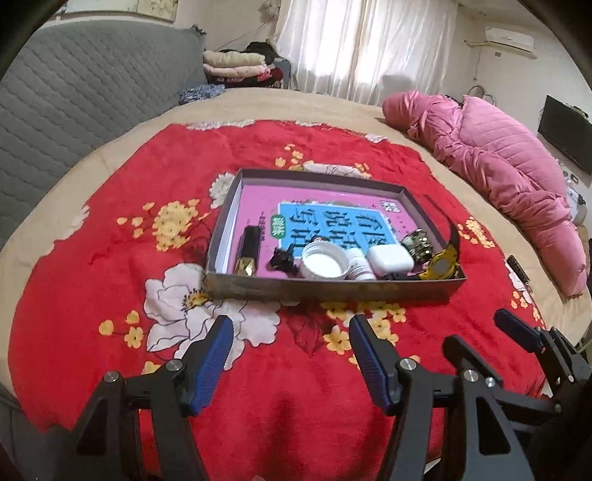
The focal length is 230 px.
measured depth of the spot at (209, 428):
120 millimeters
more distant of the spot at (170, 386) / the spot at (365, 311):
the spot at (365, 311)
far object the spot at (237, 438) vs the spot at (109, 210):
the spot at (109, 210)
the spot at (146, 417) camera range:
111 millimeters
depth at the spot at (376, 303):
235 millimeters
